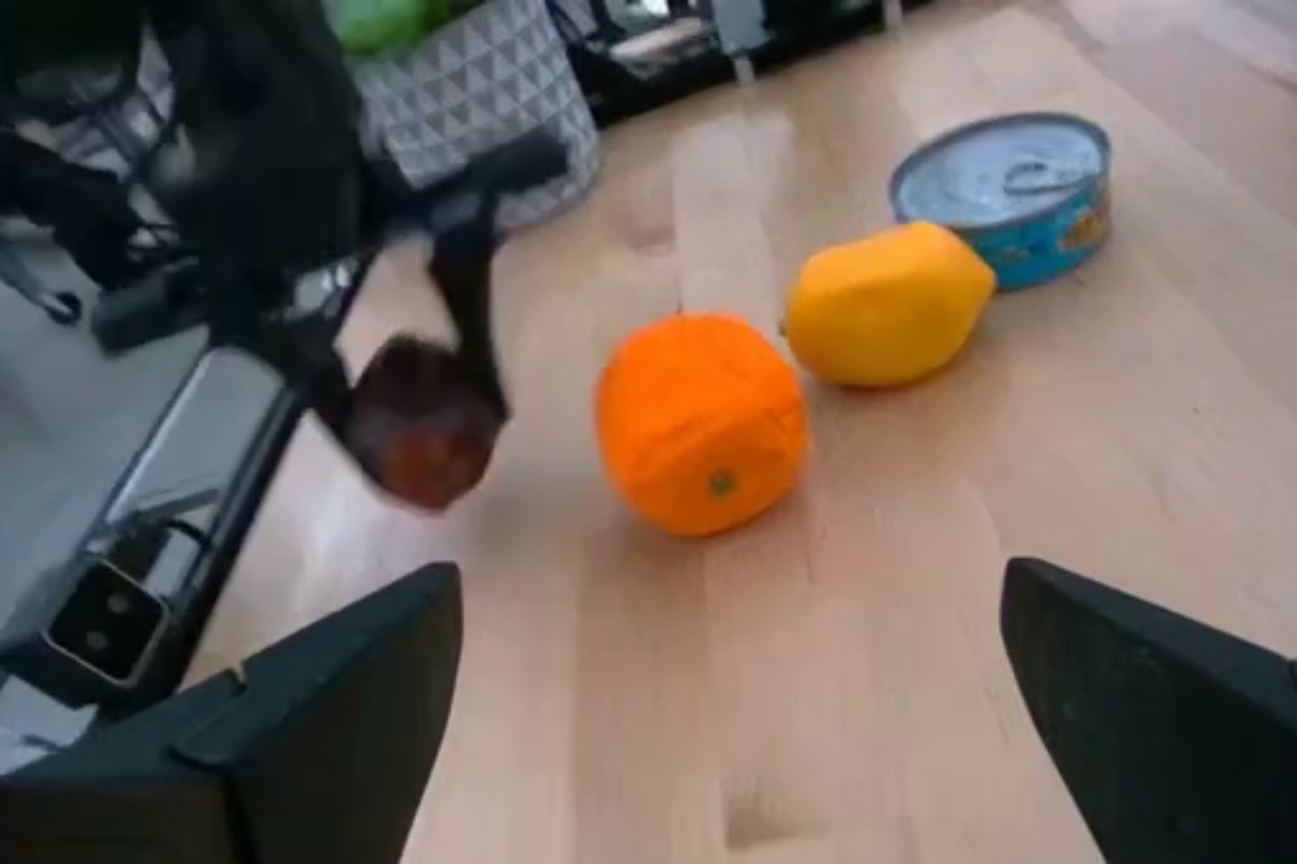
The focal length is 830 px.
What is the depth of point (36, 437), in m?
2.871
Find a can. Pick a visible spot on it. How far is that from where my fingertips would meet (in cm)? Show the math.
Where the fingertips would meet: pixel (744, 593), depth ~ 10.9 cm
Can: pixel (1005, 179), depth ~ 33.4 cm
Ahead = object depth - fingertip depth = 33.4 - 10.9 = 22.5 cm
Right of the fingertips ~ 12.8 cm
Down from the fingertips ~ -12.9 cm
Total distance = sqrt(ahead**2 + right**2 + down**2) = sqrt(22.5**2 + 12.8**2 + (-12.9)**2) = 28.9 cm
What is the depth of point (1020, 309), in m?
0.323
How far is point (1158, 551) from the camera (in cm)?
23.4
